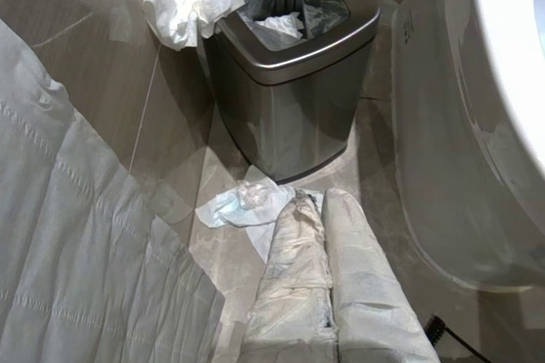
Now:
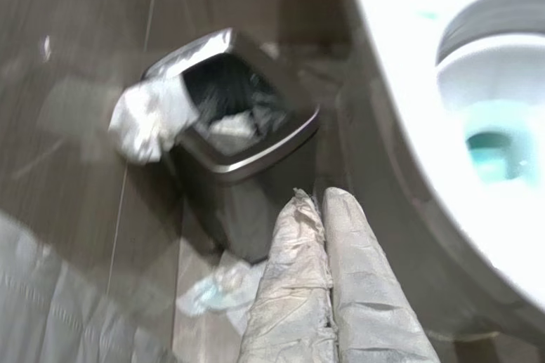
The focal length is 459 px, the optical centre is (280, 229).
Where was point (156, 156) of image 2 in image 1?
[193, 42]
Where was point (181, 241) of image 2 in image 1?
[207, 150]
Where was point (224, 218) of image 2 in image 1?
[256, 128]
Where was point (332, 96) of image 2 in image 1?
[390, 11]
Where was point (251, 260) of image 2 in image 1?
[279, 179]
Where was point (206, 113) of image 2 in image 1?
[251, 6]
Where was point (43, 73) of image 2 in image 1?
out of view
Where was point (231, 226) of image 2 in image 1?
[263, 137]
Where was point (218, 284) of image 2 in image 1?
[241, 199]
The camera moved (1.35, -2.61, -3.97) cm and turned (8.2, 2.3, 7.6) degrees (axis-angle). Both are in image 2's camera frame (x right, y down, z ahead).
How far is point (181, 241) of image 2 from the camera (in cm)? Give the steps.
Same point in image 1: (207, 150)
Lens distortion: small
With the camera's turn undone = (207, 150) rotated by (-8.2, -2.3, -7.6) degrees = (184, 227)
Shift in y = 227 - 241 = -14 px
Pixels from centre = 227 - 229 = -2 px
Depth = (focal length · move down - pixels from centre · move ahead) / shift = (459 · (-2.61) - (-2) · (-3.97)) / (-14) = (-1197.99 - 7.94) / (-14) = -1205.93 / (-14) = 86.1 cm
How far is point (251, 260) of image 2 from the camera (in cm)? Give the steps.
Same point in image 1: (279, 179)
Lens distortion: small
With the camera's turn undone = (279, 179) rotated by (-8.2, -2.3, -7.6) degrees = (258, 246)
Shift in y = 246 - 260 = -14 px
Pixels from centre = 246 - 229 = 17 px
Depth = (focal length · move down - pixels from centre · move ahead) / shift = (459 · (-2.61) - 17 · (-3.97)) / (-14) = (-1197.99 - (-67.49)) / (-14) = -1130.5 / (-14) = 80.8 cm
